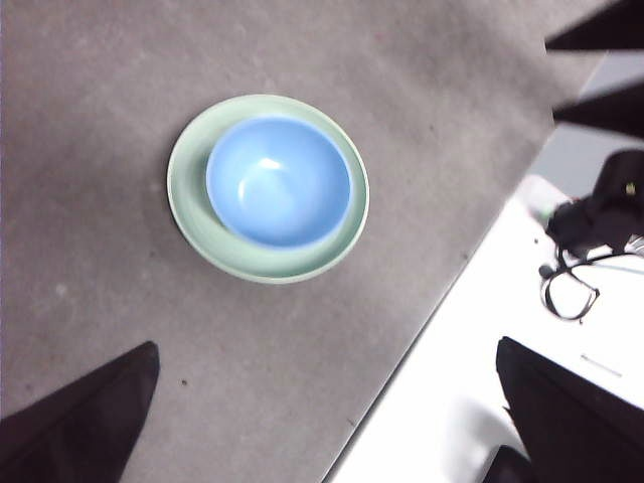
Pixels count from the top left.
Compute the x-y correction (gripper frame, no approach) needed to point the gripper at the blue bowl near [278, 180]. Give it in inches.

left 2.2, then down 1.5

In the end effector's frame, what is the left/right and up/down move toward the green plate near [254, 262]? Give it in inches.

left 3.0, then down 4.2

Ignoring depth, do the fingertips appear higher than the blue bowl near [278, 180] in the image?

no

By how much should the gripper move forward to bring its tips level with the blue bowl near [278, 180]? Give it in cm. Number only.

37.6

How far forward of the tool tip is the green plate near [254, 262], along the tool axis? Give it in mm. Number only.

311

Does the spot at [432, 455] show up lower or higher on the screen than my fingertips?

lower

